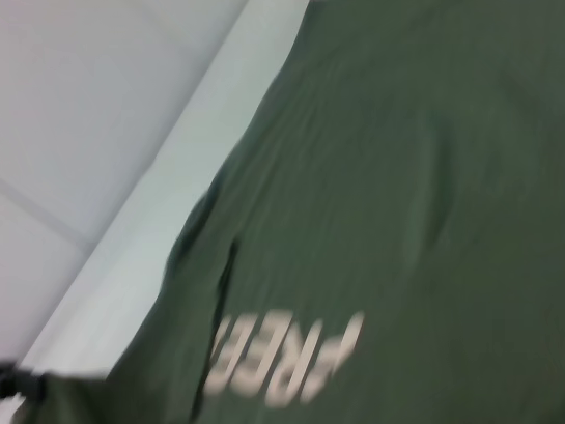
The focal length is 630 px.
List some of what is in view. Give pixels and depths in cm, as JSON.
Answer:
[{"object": "shirt", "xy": [398, 247], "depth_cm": 40.5}]

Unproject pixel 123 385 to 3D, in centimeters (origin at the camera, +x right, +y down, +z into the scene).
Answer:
(-14.2, 15.5, 56.1)

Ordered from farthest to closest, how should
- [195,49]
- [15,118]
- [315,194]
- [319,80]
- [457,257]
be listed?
1. [195,49]
2. [15,118]
3. [319,80]
4. [315,194]
5. [457,257]

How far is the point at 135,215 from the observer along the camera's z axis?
3.113 feet

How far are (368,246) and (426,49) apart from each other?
0.690 feet

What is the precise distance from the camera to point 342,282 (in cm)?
42.9

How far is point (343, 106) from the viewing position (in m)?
0.60

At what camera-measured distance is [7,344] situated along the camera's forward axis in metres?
0.92

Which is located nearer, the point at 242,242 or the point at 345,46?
the point at 242,242

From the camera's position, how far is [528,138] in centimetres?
37.5

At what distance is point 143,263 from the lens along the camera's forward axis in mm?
775

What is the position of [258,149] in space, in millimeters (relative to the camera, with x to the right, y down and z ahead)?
(-26, -69, 697)

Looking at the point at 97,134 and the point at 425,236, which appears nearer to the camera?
the point at 425,236

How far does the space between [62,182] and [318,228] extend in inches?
24.79

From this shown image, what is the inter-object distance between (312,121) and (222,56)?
56.5 centimetres

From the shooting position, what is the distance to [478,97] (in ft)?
1.44

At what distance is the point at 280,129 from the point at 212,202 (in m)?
0.11

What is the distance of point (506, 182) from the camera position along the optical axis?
1.199ft
